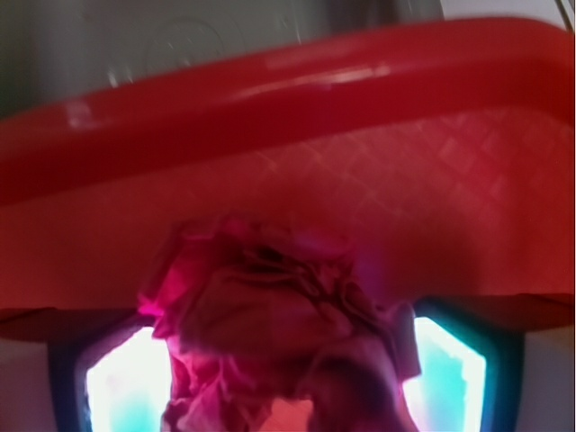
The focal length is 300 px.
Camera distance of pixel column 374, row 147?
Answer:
9.5 centimetres
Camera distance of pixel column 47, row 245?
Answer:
10.1 centimetres
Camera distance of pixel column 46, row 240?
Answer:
10.1 centimetres
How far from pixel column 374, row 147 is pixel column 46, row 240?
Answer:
11.8 centimetres
